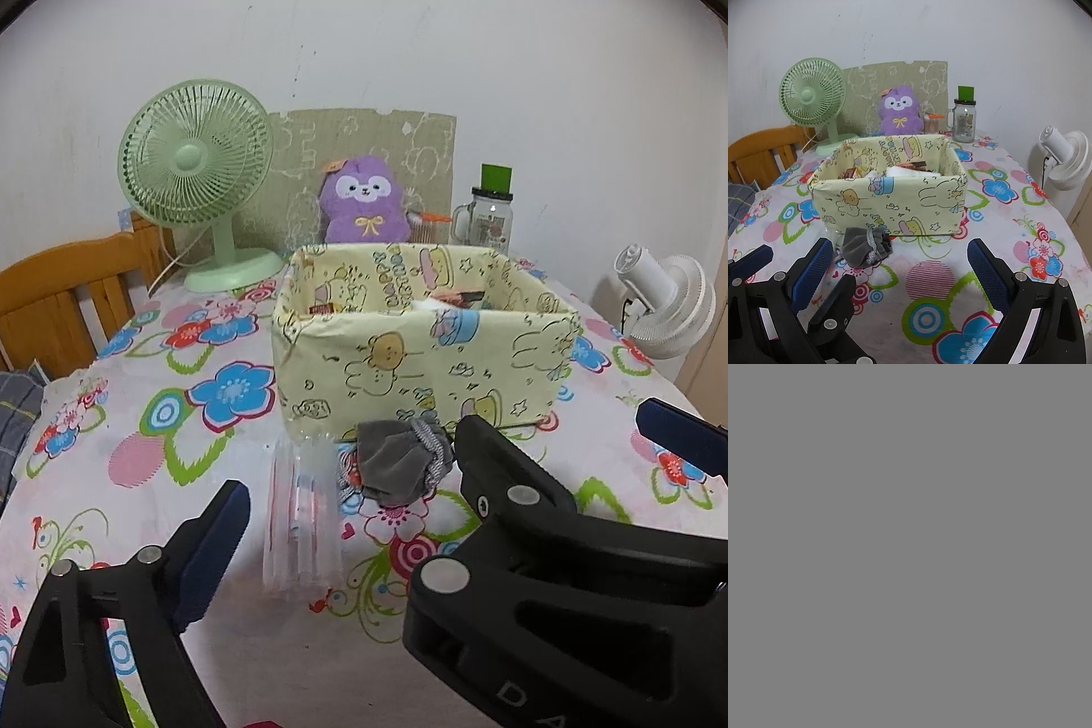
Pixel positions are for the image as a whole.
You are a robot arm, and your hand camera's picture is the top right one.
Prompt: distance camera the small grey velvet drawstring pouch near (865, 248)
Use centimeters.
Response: roughly 18.5 cm

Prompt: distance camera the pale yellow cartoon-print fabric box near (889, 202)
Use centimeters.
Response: roughly 19.6 cm

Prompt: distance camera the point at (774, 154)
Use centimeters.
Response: roughly 68.1 cm

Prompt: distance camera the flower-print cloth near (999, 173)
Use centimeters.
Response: roughly 37.1 cm

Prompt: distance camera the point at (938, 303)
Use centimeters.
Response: roughly 15.3 cm

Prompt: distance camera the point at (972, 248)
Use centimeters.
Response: roughly 10.6 cm

